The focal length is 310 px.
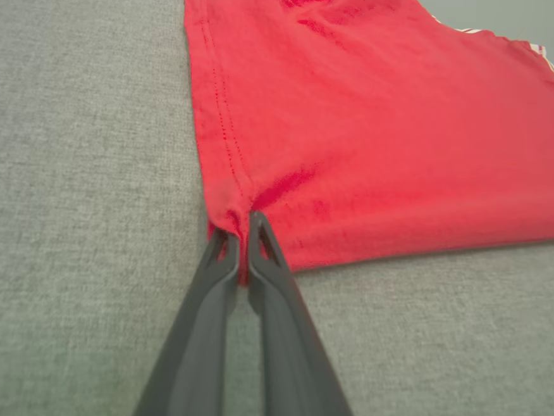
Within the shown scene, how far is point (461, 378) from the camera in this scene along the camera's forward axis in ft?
0.38

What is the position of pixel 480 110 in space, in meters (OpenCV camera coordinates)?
(0.136, -0.066, 0.222)

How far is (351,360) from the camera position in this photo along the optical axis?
106 mm

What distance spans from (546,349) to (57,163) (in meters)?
0.21

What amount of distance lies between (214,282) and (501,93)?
269 millimetres

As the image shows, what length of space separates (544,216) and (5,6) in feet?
1.05

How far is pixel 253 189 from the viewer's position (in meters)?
0.12

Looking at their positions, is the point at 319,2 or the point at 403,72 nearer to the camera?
the point at 403,72

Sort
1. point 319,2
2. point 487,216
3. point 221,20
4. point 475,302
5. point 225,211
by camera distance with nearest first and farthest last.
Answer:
1. point 225,211
2. point 475,302
3. point 487,216
4. point 221,20
5. point 319,2

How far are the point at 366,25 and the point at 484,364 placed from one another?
23.7 centimetres

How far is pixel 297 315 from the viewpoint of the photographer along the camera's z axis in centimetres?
7.0

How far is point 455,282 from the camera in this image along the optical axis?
137mm

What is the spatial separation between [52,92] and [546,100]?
1.124ft

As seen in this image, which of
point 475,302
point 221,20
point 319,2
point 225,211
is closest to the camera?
point 225,211

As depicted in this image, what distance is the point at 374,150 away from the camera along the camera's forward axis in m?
0.17

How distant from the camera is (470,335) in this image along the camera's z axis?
127 mm

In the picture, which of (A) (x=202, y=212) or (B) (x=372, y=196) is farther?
(B) (x=372, y=196)

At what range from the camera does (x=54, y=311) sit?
0.08m

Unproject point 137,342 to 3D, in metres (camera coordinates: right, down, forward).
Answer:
(-0.041, 0.040, 0.086)

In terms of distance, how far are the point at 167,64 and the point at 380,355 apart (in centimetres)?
16.4

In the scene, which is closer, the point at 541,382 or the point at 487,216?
the point at 541,382

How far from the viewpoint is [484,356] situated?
12.4cm

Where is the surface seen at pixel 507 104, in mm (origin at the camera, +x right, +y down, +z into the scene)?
(166, -75, 238)
